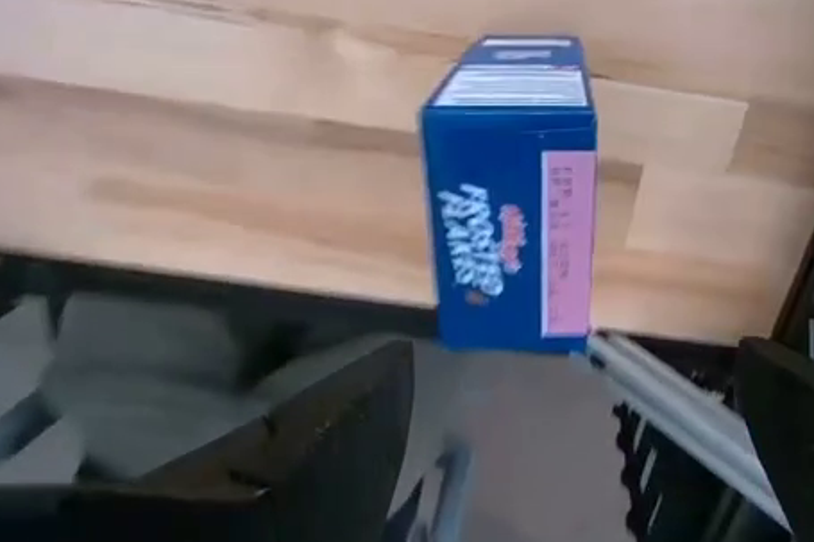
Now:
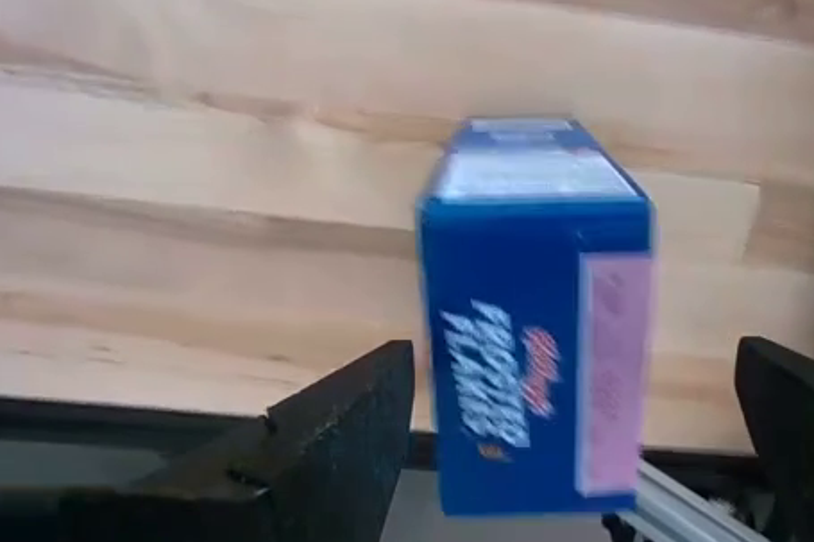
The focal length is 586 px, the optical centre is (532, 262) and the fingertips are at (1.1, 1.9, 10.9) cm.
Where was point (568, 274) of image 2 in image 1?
[533, 165]
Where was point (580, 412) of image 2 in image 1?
[543, 271]
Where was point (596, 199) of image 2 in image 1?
[555, 107]
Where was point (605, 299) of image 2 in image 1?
[558, 184]
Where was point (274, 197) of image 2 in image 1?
[318, 103]
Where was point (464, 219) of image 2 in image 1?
[452, 118]
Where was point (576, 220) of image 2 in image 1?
[539, 123]
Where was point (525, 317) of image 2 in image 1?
[500, 197]
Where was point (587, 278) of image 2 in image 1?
[544, 168]
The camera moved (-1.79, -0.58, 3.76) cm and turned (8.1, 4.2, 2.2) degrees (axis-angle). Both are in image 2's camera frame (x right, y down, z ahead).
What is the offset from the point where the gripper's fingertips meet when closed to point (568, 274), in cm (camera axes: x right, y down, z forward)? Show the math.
In image 1: (533, 165)
Lens distortion: small
Corrected for the turn = (533, 165) rotated by (-8.1, -4.2, -2.2) degrees = (488, 249)
Parallax in x = 488 - 568 = -80 px
Pixels from centre = 488 - 532 = -44 px
Depth = (focal length * move right - pixels from centre * move ahead) / parallax = (586 * (-1.79) - (-44) * 3.76) / (-80) = (-1048.94 - (-165.44)) / (-80) = -883.5 / (-80) = 11.0 cm
Right of the camera = (x - centre x) * depth / focal length = (568 - 532) * 11.0 / 586 = 0.7 cm
Down from the camera = (y - centre y) * depth / focal length = (274 - 262) * 11.0 / 586 = 0.2 cm
From the fingertips = (right, down, depth) - fingertips = (0.7, 0.2, 11.0) - (1.1, 1.9, 10.9) = (-0.4, -1.7, 0.1) cm
Would closing now pinch that exact spot? maybe
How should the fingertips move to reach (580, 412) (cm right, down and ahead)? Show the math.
In image 1: (543, 271)
Lens distortion: small
Corrected for the turn = (543, 271) rotated by (-8.1, -4.2, -2.2) degrees = (502, 355)
Parallax in x = 502 - 580 = -78 px
Pixels from centre = 502 - 532 = -30 px
Depth = (focal length * move right - pixels from centre * move ahead) / parallax = (586 * (-1.79) - (-30) * 3.76) / (-78) = (-1048.94 - (-112.8)) / (-78) = -936.14 / (-78) = 12.0 cm
Right of the camera = (x - centre x) * depth / focal length = (580 - 532) * 12.0 / 586 = 1.0 cm
Down from the camera = (y - centre y) * depth / focal length = (412 - 262) * 12.0 / 586 = 3.1 cm
From the fingertips = (right, down, depth) - fingertips = (1.0, 3.1, 12.0) - (1.1, 1.9, 10.9) = (-0.1, 1.2, 1.1) cm
Would closing now pinch that exact spot? maybe
